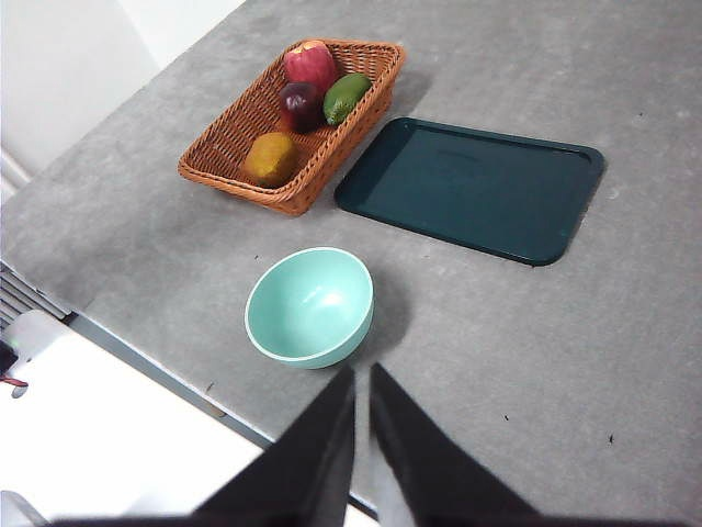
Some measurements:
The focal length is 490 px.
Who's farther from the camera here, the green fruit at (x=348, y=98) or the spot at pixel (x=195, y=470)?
The green fruit at (x=348, y=98)
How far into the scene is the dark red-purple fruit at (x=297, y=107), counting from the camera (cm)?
Approximately 63.1 cm
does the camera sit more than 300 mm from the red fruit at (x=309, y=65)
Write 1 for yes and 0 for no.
1
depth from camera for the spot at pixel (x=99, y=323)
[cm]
Approximately 56.4 cm
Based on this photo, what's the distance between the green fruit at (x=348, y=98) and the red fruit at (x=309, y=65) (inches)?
Approximately 3.5 in
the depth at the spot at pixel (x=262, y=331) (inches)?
Approximately 17.6 in
